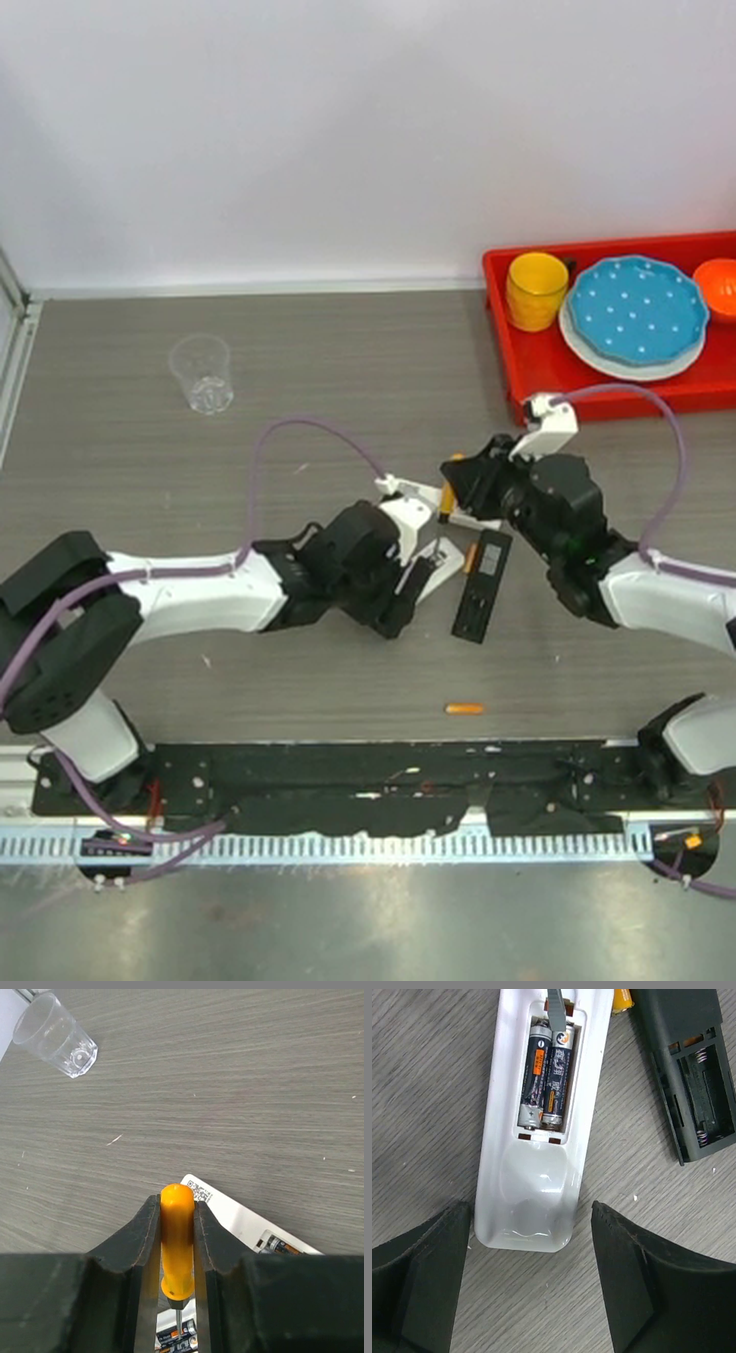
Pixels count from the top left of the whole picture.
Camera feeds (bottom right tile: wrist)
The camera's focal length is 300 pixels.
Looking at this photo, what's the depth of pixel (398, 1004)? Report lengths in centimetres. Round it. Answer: The camera is 13 cm from pixel (398, 1004).
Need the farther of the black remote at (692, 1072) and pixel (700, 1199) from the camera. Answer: Looks like pixel (700, 1199).
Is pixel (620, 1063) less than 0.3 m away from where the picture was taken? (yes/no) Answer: Yes.
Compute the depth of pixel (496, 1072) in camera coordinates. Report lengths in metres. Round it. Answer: About 0.13 m.
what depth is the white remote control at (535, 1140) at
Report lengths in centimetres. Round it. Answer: Looks like 13 cm.
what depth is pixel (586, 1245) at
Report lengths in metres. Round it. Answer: It's roughly 0.17 m from the lens.
